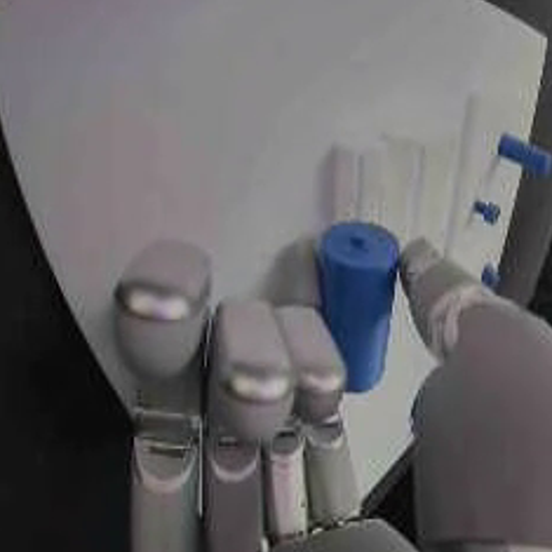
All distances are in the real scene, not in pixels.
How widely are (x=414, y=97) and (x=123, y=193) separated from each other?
0.14 m

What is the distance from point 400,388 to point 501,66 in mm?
235

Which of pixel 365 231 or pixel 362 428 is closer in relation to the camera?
pixel 365 231

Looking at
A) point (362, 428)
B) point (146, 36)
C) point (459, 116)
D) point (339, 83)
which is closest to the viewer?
point (146, 36)

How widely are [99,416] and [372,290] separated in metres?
0.12

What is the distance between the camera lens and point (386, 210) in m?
0.16

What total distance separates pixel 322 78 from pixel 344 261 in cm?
6.1

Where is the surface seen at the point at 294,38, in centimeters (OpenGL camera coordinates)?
(0.3, 7.2, -10.9)

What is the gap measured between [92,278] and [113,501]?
0.09 m

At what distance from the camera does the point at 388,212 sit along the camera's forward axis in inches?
6.27

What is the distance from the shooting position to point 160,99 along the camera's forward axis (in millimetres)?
95

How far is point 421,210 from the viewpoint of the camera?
0.596 feet

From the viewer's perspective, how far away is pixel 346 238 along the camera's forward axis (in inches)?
5.28

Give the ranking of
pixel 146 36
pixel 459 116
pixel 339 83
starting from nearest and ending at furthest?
1. pixel 146 36
2. pixel 339 83
3. pixel 459 116

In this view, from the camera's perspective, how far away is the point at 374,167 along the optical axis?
13.9 centimetres

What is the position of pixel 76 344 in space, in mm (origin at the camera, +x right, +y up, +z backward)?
(-74, -17, -105)

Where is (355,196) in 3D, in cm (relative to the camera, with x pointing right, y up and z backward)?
(3.6, 3.0, -14.1)

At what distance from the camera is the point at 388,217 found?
160mm

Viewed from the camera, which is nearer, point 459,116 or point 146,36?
point 146,36

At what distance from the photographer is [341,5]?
0.367 feet

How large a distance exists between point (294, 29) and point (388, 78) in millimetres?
55

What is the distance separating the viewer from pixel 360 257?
12.5 cm
